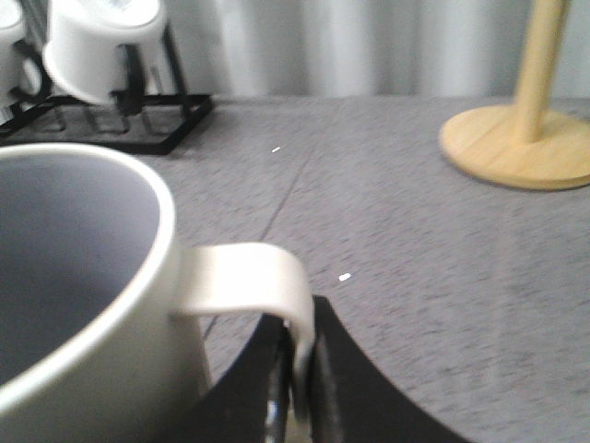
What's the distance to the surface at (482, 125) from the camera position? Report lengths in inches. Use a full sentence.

In this image, the depth of the surface at (482, 125) is roughly 15.2 in.

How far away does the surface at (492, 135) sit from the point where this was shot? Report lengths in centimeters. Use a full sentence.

Seen from the camera, the surface at (492, 135) lies at a depth of 37.2 cm.

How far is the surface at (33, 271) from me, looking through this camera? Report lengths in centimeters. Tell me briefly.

The surface at (33, 271) is at a depth of 11.3 cm.

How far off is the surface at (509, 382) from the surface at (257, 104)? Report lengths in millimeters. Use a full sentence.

The segment joining the surface at (257, 104) and the surface at (509, 382) has a length of 396 mm.

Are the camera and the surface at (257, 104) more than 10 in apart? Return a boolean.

True

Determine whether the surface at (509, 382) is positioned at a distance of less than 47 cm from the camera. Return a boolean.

True

